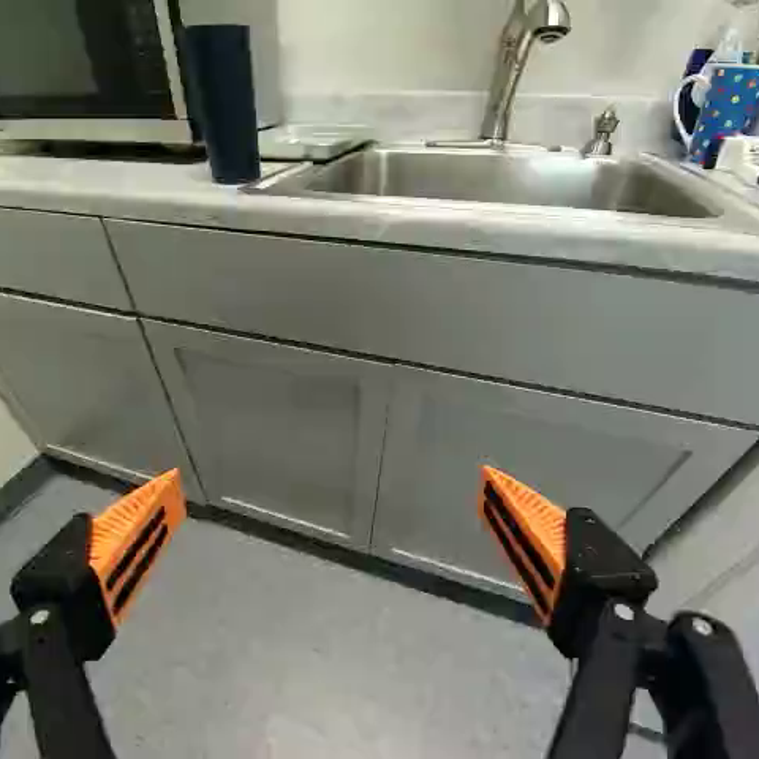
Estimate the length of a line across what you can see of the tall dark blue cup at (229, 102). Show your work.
True size ≈ 7.7 cm
Endpoints: (195, 106), (253, 100)
Apparent size = √((253 − 195)² + (106 − 100)²) = 58 px
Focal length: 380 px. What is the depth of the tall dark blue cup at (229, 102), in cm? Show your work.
Depth = focal length × true size ÷ apparent size = 380 × 7.7 ÷ 58 = 50.4 cm
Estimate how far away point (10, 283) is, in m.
0.710
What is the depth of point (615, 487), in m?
0.564
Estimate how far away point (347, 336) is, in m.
0.543
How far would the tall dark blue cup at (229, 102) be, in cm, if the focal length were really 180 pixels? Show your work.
Depth = focal length × true size ÷ apparent size = 180 × 7.7 ÷ 58 = 23.9 cm
